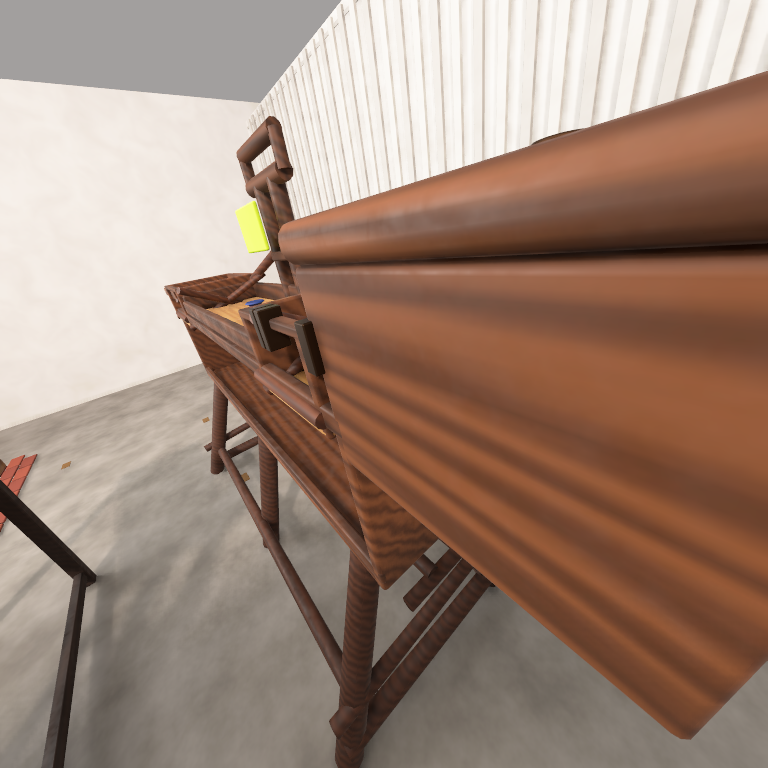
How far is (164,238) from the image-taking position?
414.7cm

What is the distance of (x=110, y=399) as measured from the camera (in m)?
4.040

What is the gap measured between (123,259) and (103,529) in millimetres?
3643

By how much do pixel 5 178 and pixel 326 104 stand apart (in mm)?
3624

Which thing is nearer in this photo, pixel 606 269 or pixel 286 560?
pixel 606 269

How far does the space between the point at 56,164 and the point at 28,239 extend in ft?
2.994

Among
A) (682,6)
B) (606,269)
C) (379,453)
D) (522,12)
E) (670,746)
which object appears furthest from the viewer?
(522,12)

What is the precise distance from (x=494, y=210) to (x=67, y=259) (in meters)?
5.440

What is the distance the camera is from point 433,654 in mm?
1081

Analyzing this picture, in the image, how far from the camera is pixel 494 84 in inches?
63.74

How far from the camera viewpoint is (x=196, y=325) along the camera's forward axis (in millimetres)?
1477

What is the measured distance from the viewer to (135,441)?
294.0cm

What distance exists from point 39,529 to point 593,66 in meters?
3.316

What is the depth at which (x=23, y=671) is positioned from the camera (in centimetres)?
131.0

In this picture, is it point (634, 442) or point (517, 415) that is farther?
point (517, 415)

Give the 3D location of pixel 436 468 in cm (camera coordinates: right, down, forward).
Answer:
(5.5, 8.8, 31.0)

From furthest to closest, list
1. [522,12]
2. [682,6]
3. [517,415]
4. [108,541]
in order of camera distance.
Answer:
[108,541] → [522,12] → [682,6] → [517,415]

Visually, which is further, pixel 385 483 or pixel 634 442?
pixel 385 483

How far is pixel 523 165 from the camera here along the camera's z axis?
13.8cm

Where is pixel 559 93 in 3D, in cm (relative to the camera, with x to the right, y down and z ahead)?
(83.6, -138.4, 141.5)

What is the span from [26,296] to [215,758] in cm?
499.3

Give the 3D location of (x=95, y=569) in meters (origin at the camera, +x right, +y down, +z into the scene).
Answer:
(-1.665, 1.071, 1.715)

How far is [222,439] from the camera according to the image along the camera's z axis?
2.231m
